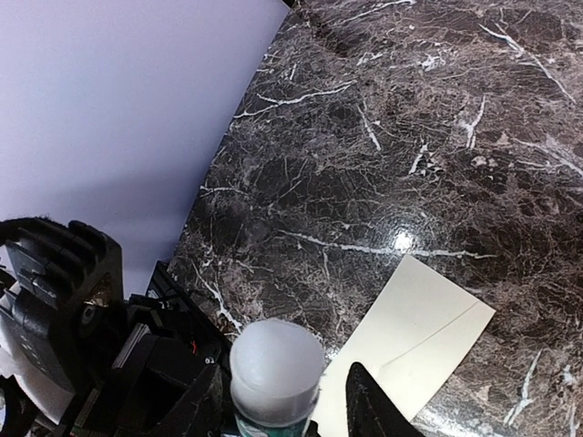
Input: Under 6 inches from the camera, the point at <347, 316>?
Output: no
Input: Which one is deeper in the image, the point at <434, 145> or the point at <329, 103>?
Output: the point at <329, 103>
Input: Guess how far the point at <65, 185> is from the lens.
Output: about 18.8 inches
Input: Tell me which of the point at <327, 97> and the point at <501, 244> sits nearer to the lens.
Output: the point at <501, 244>
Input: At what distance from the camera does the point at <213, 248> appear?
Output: about 20.8 inches
